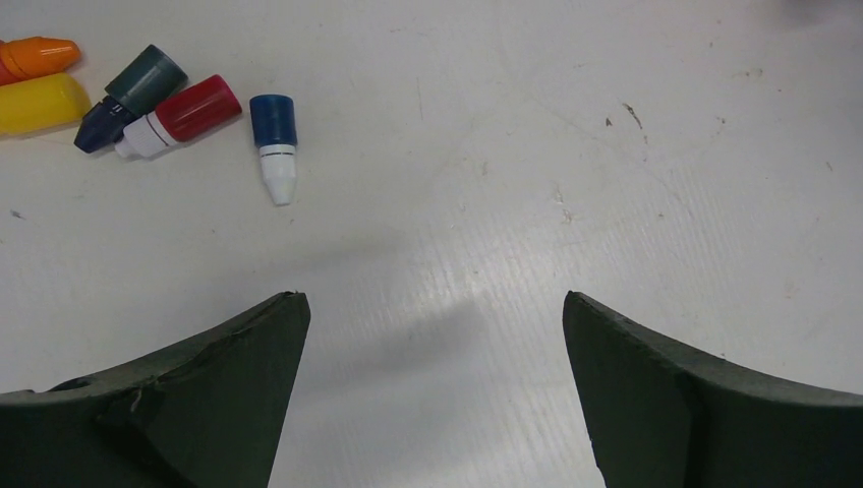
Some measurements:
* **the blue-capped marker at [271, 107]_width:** 1.7 cm
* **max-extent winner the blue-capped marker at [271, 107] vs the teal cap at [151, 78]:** The blue-capped marker
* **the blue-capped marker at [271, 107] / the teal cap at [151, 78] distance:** 5.7 cm
